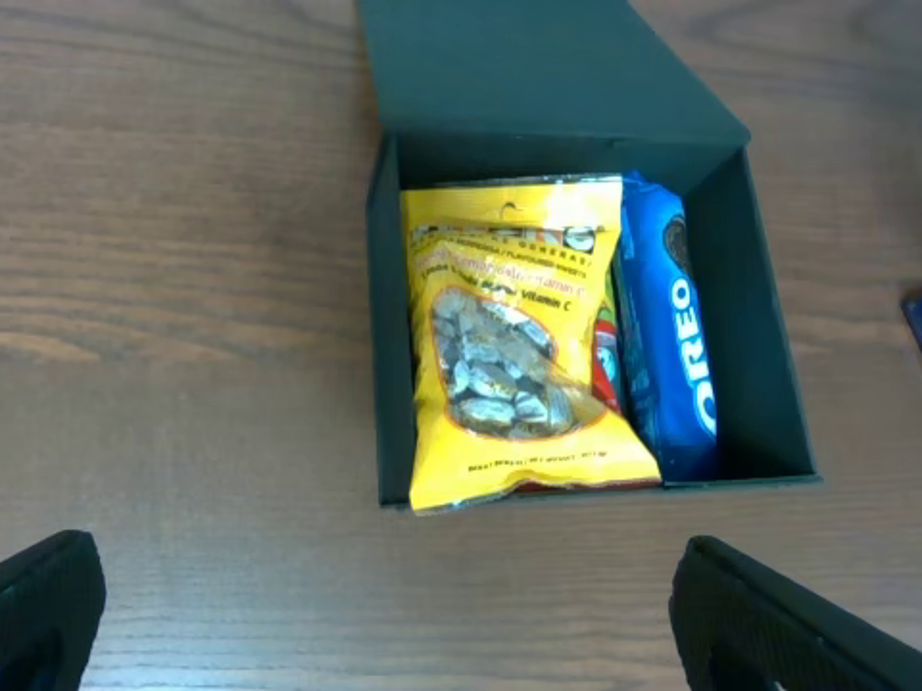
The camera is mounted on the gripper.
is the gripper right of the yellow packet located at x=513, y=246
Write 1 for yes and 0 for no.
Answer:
0
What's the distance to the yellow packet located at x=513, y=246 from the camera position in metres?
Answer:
around 0.295 m
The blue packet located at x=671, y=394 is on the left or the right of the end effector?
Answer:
right
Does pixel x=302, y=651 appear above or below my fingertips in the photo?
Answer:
below
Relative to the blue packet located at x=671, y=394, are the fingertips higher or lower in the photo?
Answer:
lower
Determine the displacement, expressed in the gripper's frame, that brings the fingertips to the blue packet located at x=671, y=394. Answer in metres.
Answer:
right: 0.154 m; down: 0.097 m; forward: 0.216 m
